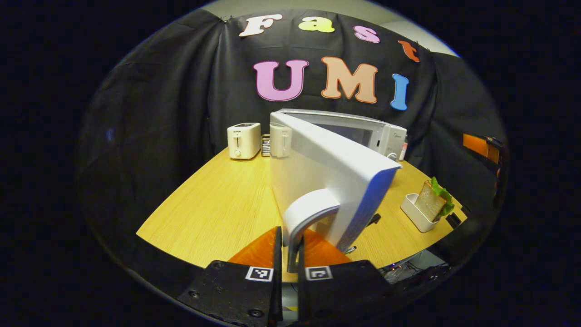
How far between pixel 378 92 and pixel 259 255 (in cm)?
96.9

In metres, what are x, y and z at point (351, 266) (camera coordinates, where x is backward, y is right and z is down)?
(-0.063, 0.038, 0.072)

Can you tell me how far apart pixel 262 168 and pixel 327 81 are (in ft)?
2.04

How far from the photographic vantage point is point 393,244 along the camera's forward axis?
205 mm

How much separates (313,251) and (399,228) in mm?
309

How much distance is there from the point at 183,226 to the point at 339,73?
38.06 inches

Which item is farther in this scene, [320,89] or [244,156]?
[320,89]

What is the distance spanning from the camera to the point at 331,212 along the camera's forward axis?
0.335 feet

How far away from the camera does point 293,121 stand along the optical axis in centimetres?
21.4

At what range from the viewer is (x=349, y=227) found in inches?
3.68

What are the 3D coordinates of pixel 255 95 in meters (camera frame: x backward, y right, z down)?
(-0.698, -0.194, -0.437)

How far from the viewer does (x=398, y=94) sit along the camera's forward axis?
0.63 m

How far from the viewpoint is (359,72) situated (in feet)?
1.96

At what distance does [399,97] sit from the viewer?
0.64m

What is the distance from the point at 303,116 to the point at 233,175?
31.1 cm

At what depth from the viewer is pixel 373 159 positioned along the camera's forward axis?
0.285 feet

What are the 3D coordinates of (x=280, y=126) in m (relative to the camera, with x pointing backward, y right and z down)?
(-0.242, -0.017, -0.078)

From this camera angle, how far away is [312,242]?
0.351 ft

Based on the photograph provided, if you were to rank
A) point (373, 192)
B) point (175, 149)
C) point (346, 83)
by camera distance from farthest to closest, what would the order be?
point (346, 83) → point (175, 149) → point (373, 192)

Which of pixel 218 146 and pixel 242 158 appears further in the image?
pixel 218 146

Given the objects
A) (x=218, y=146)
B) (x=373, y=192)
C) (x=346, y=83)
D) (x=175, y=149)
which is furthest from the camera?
(x=218, y=146)

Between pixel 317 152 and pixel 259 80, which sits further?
pixel 259 80

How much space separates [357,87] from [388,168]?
32.61 inches
